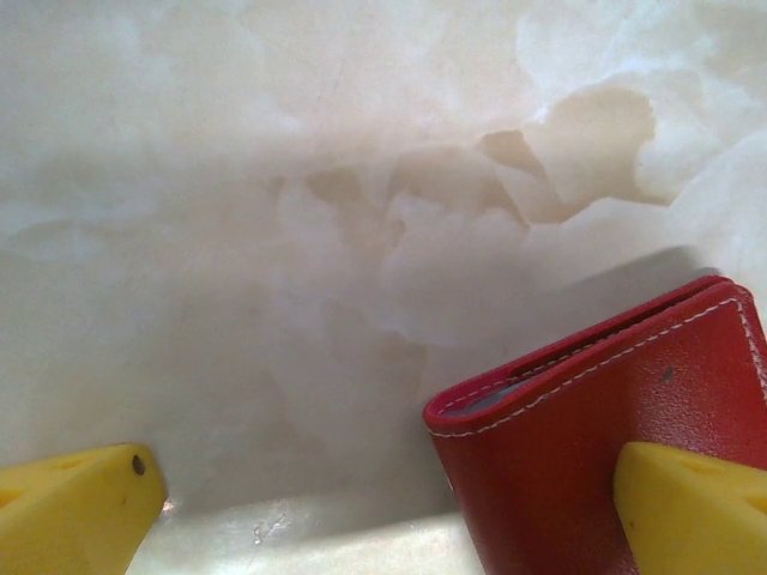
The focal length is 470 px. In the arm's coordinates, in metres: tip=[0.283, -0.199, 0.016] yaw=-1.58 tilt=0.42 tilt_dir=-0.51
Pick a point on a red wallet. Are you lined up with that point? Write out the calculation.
Red wallet: pixel (531, 434)
Where the gripper would land: (373, 450)
Error right in the image ~ 0.026 m
Error up in the image ~ 0.008 m
Image right, in the arm's axes = (cos(yaw), sin(yaw)) = (cos(-1.58), sin(-1.58)) = (-0.009, -1.000)
Image up, in the arm's axes = (-sin(yaw), cos(yaw)) = (1.000, -0.009)
Move = error right * image right + error up * image up = 0.026 * (-0.009, -1.000) + 0.008 * (1.000, -0.009) = (0.008, -0.026) m
Target = tip + move = (0.283, -0.199) + (0.008, -0.026) = (0.291, -0.225) m
Distance to move = sqrt(0.008**2 + (-0.026)**2) = 0.027 m
Lined up (within 0.02 m)? 0.027 >= 0.02, so no
